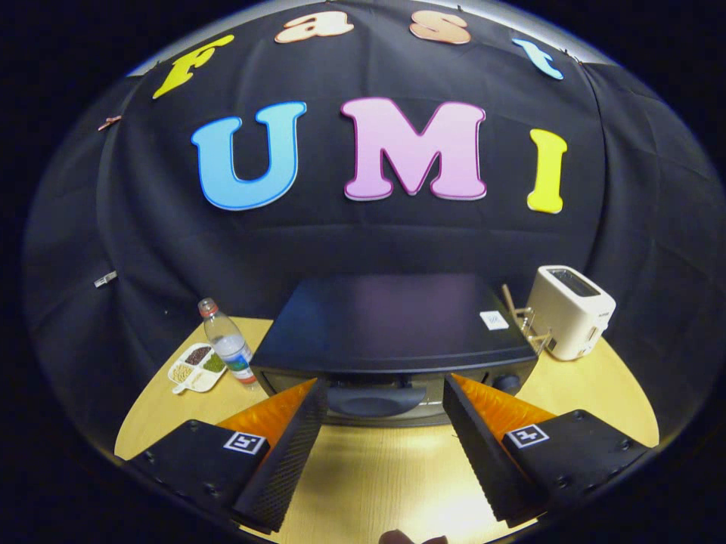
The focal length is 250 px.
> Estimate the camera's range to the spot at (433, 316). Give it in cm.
28.3 cm
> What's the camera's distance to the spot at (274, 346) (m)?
0.246 m
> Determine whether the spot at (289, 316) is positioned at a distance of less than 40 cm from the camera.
yes
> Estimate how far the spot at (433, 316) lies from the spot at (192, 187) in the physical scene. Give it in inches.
26.6 in
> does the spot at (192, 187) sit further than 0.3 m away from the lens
yes
